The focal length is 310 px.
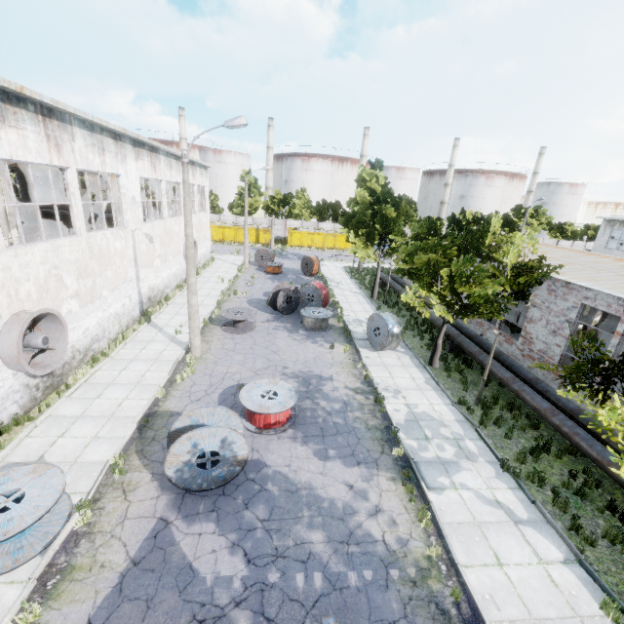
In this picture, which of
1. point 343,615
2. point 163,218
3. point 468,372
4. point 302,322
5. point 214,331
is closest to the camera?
point 343,615

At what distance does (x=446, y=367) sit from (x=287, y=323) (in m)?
9.60

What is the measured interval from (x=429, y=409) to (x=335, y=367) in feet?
15.1

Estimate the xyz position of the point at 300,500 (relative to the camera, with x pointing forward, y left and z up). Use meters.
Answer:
(8.34, 0.30, -5.05)

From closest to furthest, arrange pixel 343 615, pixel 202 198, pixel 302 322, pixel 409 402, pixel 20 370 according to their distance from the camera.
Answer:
pixel 343 615, pixel 20 370, pixel 409 402, pixel 302 322, pixel 202 198

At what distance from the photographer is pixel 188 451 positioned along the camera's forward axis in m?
7.79

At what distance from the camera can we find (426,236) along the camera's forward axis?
46.5ft

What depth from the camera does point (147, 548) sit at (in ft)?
22.9

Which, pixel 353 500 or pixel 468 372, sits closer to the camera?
pixel 353 500

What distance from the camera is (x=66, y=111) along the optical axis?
449 inches

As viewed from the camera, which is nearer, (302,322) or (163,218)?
(302,322)

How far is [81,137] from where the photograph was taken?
12.7m

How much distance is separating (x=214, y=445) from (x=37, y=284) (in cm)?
869

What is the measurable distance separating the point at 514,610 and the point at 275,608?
4875 millimetres

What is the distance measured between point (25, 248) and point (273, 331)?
37.6ft

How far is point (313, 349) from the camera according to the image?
1677 centimetres

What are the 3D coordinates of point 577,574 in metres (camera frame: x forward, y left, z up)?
(7.13, -6.07, -6.00)

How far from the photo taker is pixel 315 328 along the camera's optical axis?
19.2 m

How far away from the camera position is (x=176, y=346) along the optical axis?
15.9 m

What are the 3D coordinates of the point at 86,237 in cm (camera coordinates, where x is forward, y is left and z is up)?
(1330, 963, 318)

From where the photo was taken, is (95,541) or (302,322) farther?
(302,322)

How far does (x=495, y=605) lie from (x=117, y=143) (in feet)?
70.8

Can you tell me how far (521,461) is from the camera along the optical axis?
1013 cm
